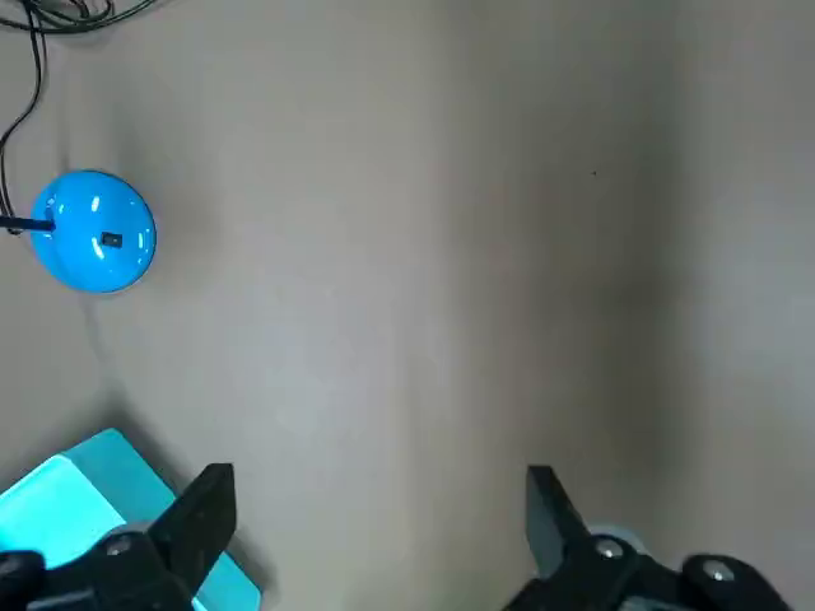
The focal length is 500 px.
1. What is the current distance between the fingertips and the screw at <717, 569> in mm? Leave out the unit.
93
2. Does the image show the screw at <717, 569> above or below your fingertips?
below
